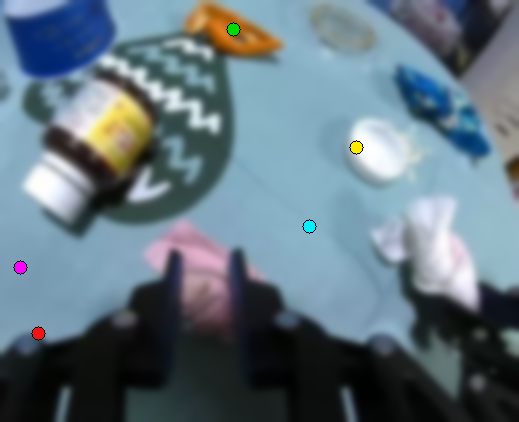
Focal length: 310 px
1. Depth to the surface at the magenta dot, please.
12.2 centimetres
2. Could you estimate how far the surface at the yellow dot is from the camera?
17.6 centimetres
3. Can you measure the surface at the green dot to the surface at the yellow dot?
12.0 centimetres
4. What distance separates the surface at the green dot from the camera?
19.8 centimetres
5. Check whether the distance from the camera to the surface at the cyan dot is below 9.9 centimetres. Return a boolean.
false
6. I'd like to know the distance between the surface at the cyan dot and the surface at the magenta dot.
15.0 centimetres
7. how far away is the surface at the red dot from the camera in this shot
11.4 centimetres
